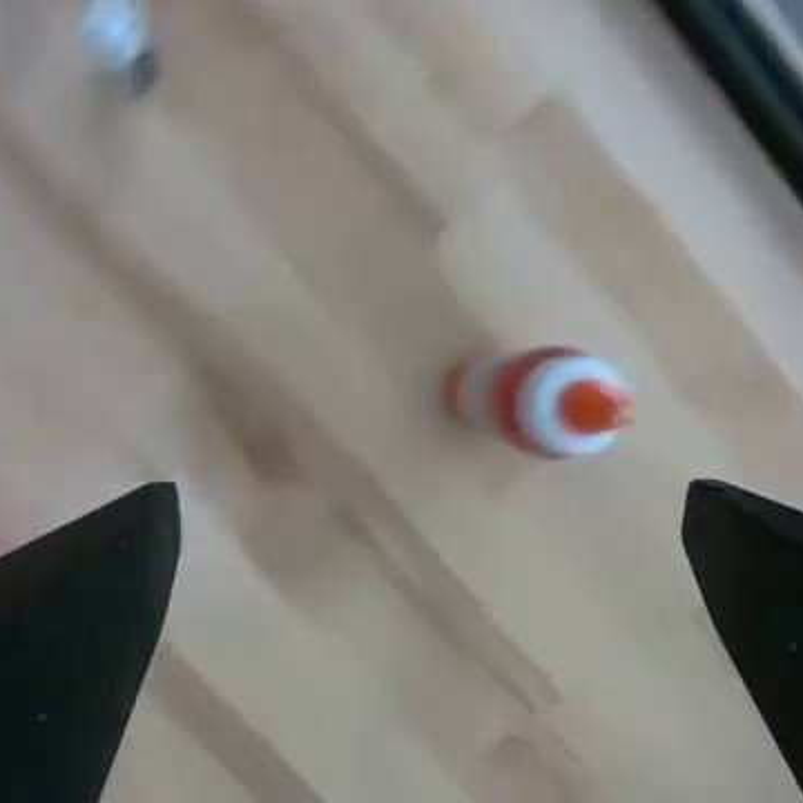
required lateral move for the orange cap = right
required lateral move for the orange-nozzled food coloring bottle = right
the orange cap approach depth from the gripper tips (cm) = 9.2
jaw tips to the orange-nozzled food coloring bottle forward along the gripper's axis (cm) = 9.6
